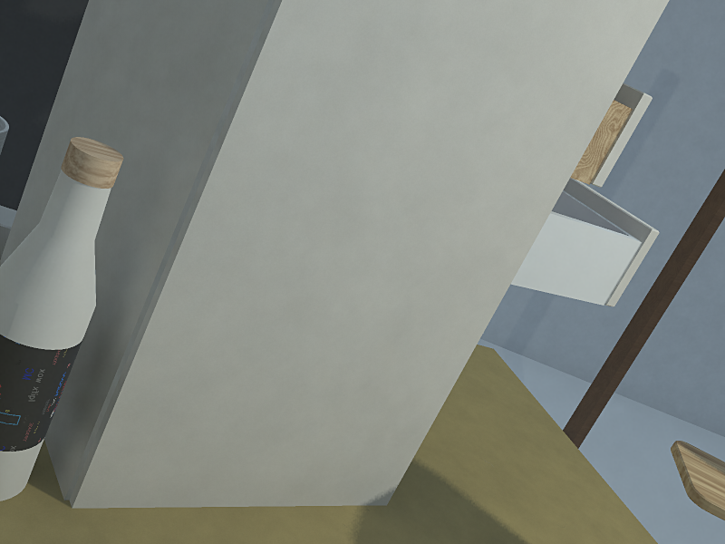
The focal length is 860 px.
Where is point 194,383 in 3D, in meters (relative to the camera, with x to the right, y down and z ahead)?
(-0.109, 0.072, 0.557)

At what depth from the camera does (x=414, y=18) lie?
0.498 meters

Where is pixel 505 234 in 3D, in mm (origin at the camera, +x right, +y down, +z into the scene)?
(105, -28, 629)

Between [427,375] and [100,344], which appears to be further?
[427,375]

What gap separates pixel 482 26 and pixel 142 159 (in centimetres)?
23.0

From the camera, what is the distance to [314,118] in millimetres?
499

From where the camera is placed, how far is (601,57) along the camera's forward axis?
1.922 ft

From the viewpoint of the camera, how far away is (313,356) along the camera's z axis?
0.597 m

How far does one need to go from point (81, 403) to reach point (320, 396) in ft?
0.540

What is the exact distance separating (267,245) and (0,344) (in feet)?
0.539

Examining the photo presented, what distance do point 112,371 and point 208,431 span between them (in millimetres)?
84

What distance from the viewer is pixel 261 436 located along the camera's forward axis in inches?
24.09

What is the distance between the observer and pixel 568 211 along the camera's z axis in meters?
0.816

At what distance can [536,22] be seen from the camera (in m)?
0.543

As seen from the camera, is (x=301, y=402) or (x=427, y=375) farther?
(x=427, y=375)

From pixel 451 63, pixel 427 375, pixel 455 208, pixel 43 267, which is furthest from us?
pixel 427 375

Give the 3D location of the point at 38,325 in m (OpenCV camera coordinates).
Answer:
(-0.184, 0.030, 0.488)

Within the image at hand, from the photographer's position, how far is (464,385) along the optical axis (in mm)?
1037

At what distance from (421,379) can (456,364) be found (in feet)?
0.105

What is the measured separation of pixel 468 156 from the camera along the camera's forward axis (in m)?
0.573

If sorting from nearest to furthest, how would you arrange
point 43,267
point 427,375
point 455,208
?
point 43,267 < point 455,208 < point 427,375

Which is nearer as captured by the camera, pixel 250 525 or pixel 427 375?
pixel 250 525

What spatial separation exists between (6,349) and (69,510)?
0.422ft
